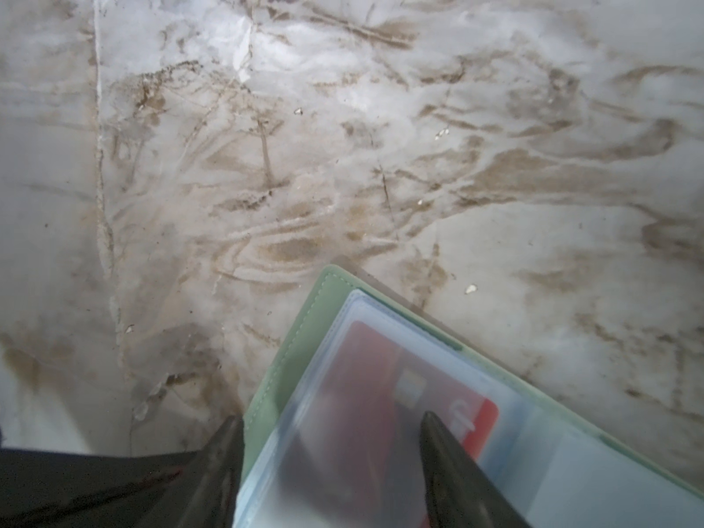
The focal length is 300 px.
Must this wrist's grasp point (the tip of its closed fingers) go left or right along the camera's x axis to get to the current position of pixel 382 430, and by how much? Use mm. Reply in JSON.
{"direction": "right", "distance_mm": 18}

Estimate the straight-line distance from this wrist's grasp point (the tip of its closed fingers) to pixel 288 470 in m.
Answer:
0.031

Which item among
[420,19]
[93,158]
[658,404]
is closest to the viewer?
[658,404]

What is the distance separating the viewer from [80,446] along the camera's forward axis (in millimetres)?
132

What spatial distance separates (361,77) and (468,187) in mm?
65

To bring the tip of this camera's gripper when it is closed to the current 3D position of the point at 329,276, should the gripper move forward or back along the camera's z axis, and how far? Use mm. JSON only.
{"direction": "forward", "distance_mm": 26}

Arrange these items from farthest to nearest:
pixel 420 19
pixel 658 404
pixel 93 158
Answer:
pixel 93 158 → pixel 420 19 → pixel 658 404

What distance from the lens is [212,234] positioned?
0.134m

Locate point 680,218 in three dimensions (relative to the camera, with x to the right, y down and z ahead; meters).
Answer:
(0.107, -0.014, 0.105)

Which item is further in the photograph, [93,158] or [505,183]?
[93,158]

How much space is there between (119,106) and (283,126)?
101 millimetres

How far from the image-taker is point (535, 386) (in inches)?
4.15

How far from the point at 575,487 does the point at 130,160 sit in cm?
22.5

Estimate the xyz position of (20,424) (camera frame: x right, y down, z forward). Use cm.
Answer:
(-17.0, 7.7, 14.0)

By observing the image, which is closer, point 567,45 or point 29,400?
point 567,45

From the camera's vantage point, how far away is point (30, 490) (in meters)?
0.072

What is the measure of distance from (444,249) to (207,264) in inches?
4.06

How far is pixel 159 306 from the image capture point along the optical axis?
0.134 m

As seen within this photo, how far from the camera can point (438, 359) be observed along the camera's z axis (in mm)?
106

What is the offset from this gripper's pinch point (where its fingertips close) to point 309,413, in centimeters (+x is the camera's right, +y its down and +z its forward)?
(-0.8, 0.3, 1.6)

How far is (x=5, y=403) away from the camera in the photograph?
0.143 m

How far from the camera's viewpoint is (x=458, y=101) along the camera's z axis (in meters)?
0.122

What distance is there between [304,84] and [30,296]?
0.591ft

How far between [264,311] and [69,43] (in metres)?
0.202

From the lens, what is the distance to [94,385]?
135 millimetres

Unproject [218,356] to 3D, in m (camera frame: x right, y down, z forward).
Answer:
(-0.059, 0.038, 0.126)
